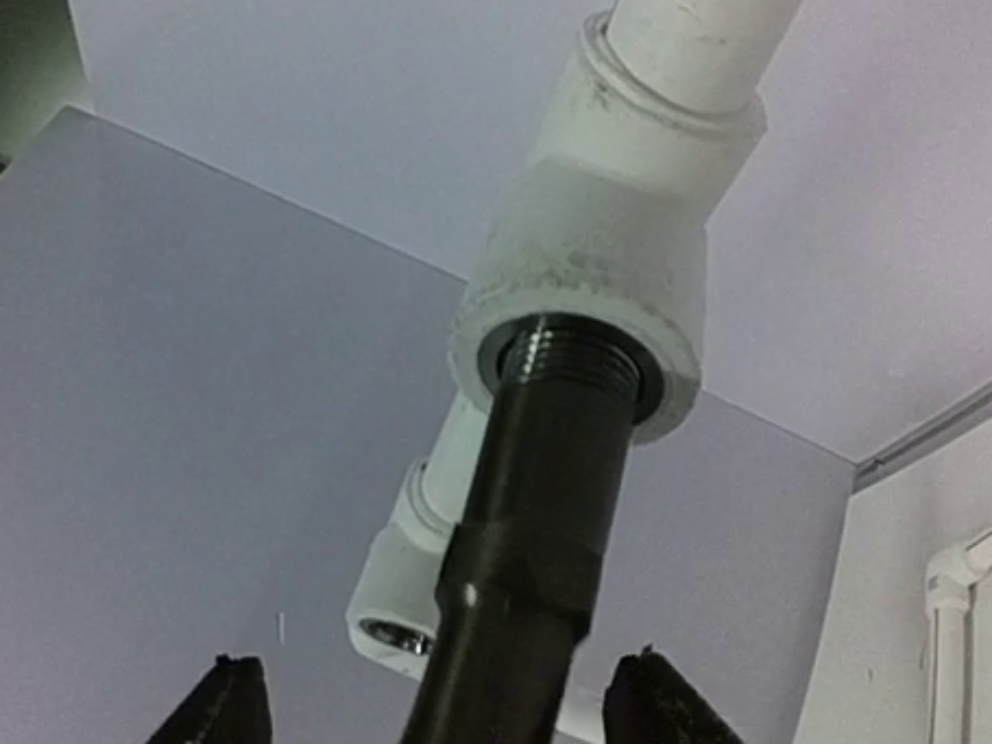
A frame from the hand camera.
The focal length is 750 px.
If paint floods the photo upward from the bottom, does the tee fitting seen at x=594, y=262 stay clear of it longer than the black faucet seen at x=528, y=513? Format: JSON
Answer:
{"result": "yes"}
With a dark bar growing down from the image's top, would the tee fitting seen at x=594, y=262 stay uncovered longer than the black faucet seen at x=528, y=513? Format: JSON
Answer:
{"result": "no"}
